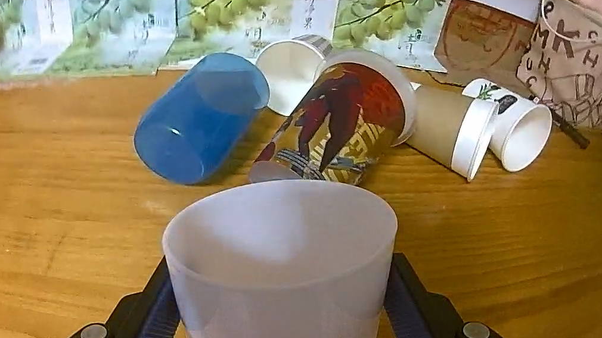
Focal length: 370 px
1. Measuring how far the printed paper cup at (358, 108) is from the blue cup at (189, 131), with the tape's end hooked on the blue cup at (189, 131), which way does the tape run across the photo: left or right?
A) left B) right
B
2. If the blue cup at (189, 131) were moved slightly rightward in the frame, would it get farther from the printed paper cup at (358, 108) in the image?
A) yes B) no
B
3. In top-left-origin pixel coordinates, is the y of the printed paper cup at (358, 108) minus the y of the translucent white cup at (279, 271) negative or positive?
A) negative B) positive
A
4. If a sonar at the camera pinged, whose echo would come back last, the translucent white cup at (279, 271) or the printed paper cup at (358, 108)?
A) the printed paper cup B) the translucent white cup
A
5. Rotate this image 180 degrees: would the translucent white cup at (279, 271) then appear higher than the printed paper cup at (358, 108)?
A) no B) yes
B
